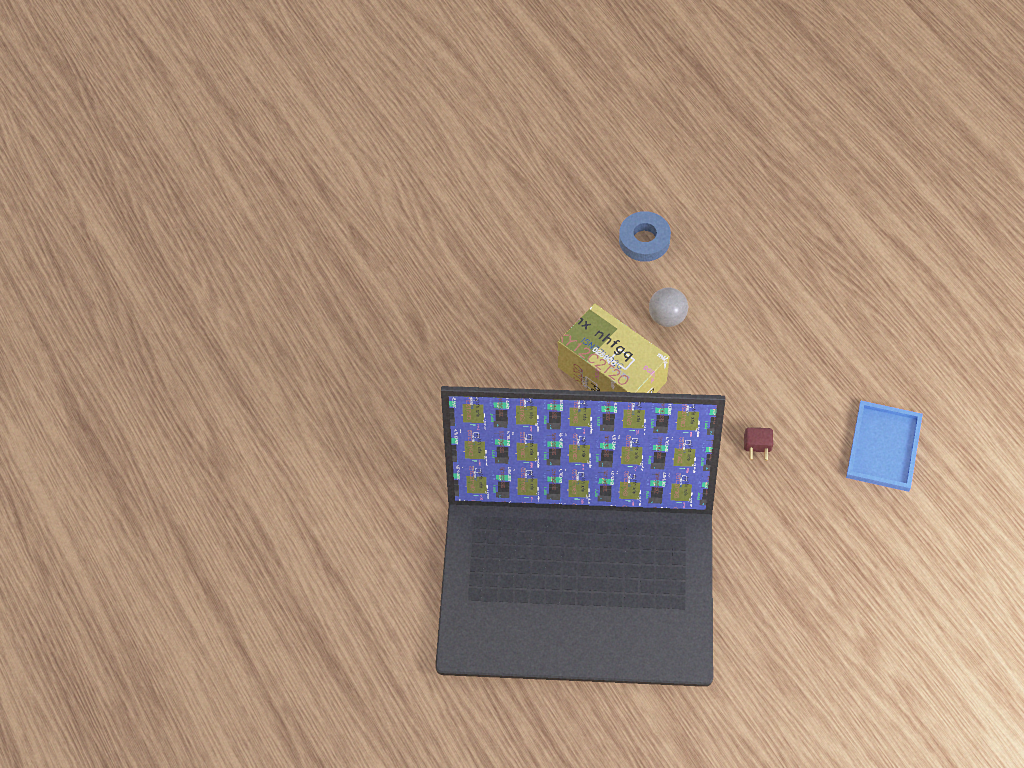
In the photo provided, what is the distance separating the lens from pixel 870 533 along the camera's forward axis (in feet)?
6.229

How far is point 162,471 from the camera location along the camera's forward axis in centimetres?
197.2

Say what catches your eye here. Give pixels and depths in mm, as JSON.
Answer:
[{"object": "box", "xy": [611, 355], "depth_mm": 1951}]

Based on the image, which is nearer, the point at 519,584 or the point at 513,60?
the point at 519,584

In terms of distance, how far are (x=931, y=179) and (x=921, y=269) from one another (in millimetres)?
153

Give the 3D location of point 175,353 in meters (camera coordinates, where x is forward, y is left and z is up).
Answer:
(2.056, 0.452, 0.041)

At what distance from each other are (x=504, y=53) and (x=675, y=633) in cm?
93.5

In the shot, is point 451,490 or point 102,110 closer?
point 451,490

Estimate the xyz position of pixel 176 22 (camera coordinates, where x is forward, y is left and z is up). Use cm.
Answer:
(233.7, 51.2, 55.2)

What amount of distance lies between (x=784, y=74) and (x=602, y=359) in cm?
59.2

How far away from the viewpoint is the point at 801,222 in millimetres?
2123

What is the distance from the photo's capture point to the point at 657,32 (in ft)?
7.531

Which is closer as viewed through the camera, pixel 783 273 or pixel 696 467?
pixel 696 467

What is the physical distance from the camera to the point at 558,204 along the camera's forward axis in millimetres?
2152

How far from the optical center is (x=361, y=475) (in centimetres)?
196.0

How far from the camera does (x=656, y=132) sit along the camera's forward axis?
2.206 m

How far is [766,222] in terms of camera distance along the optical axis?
2125 mm

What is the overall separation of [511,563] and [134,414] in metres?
0.544
